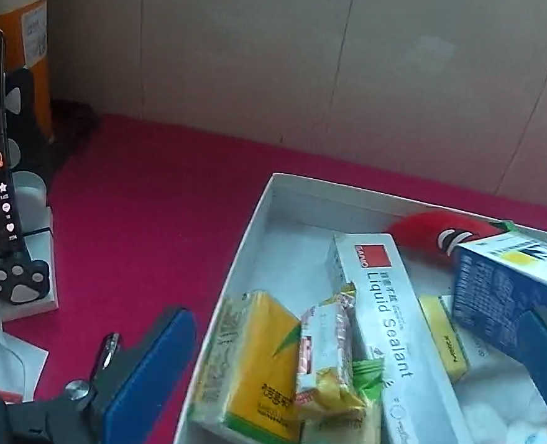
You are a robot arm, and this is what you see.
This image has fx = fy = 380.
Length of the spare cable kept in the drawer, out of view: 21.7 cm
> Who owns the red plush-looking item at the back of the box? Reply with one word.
Unknown
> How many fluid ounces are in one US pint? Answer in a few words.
16 fluid ounces
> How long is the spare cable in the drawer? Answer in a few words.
21.7 cm
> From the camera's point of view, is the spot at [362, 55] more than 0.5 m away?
no
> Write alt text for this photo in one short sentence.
A white box of small packaged items sits on a red surface between two blue gripper fingers.
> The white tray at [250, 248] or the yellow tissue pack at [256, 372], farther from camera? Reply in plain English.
Of the white tray at [250, 248] and the yellow tissue pack at [256, 372], the one farther from the camera is the white tray.
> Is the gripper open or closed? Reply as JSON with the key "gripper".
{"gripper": "open"}
